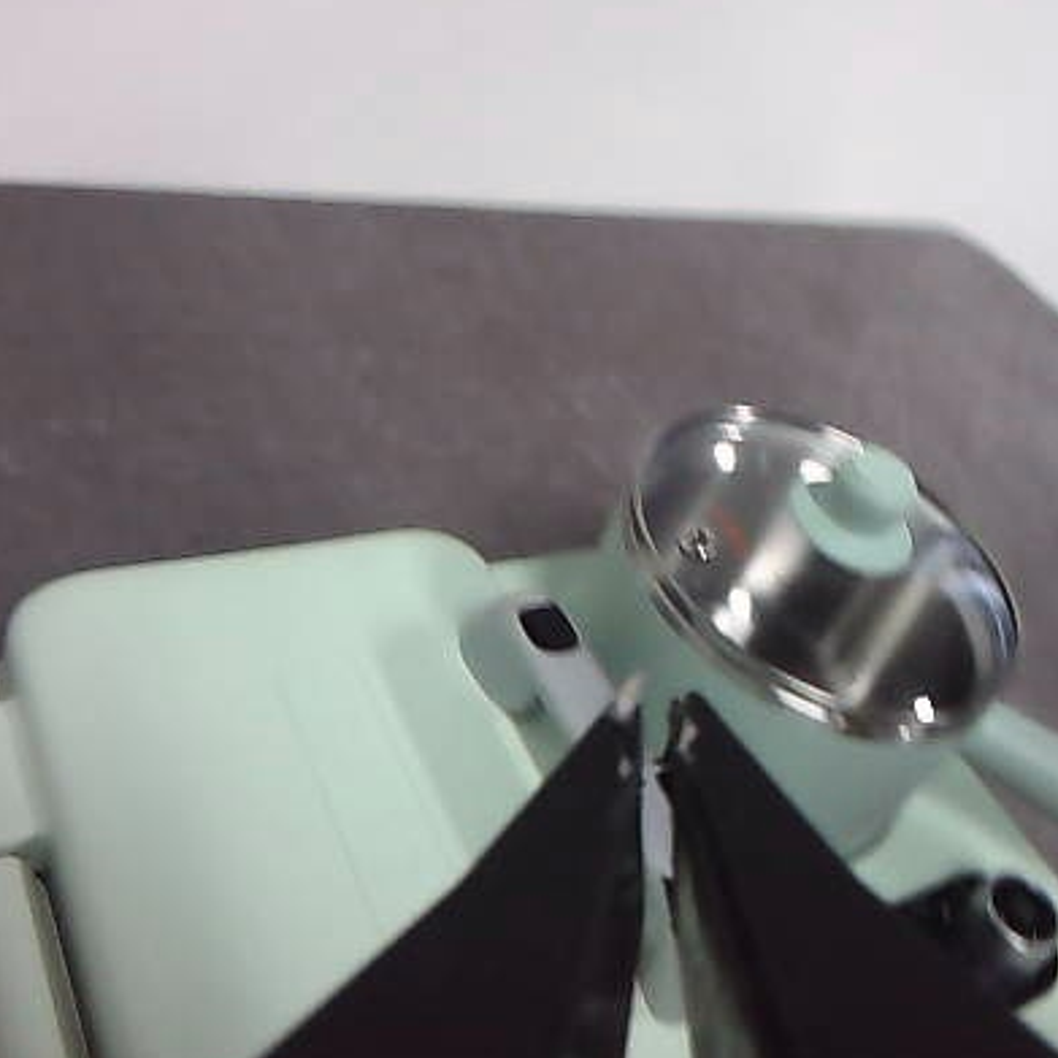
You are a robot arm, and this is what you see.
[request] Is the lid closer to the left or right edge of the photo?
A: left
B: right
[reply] B
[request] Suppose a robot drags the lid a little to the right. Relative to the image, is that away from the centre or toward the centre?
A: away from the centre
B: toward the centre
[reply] A
